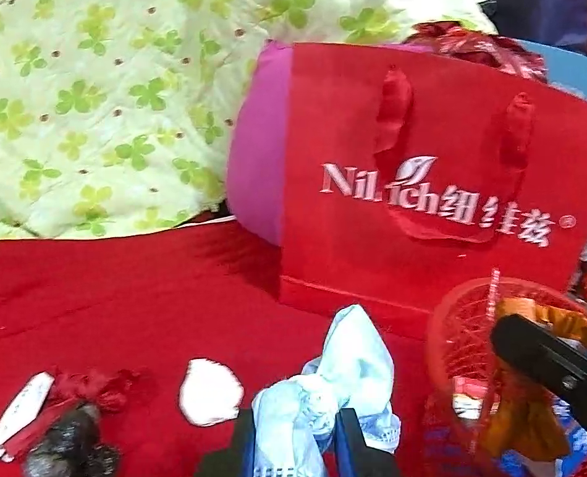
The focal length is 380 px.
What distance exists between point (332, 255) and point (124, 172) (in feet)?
2.089

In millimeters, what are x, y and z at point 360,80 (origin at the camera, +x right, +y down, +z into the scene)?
(65, -161, 353)

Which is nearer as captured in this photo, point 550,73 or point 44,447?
point 44,447

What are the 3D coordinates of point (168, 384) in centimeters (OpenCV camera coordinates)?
(-13.8, 15.4, 37.4)

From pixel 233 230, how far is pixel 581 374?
0.670 metres

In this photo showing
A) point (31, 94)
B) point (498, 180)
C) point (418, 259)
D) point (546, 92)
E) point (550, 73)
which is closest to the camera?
point (546, 92)

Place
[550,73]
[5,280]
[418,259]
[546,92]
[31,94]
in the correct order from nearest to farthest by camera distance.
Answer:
[546,92] → [418,259] → [550,73] → [5,280] → [31,94]

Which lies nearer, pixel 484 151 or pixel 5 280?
pixel 484 151

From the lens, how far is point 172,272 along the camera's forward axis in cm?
58.6

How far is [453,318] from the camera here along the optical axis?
0.274 meters

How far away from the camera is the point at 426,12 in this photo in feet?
1.629

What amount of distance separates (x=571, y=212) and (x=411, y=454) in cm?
28.4

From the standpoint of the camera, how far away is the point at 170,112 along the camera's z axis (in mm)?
914

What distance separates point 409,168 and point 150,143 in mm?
718

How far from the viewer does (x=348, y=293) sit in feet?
1.487

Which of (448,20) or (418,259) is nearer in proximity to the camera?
(418,259)

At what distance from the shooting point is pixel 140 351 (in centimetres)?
41.8

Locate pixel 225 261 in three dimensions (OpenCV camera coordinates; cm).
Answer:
(-11.1, 3.6, 61.2)

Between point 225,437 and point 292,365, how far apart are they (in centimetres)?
11.6

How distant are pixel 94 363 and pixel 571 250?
21.95 inches

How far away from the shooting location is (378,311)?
0.445 m

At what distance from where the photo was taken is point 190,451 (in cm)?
29.9

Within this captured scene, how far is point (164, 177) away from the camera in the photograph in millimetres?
869
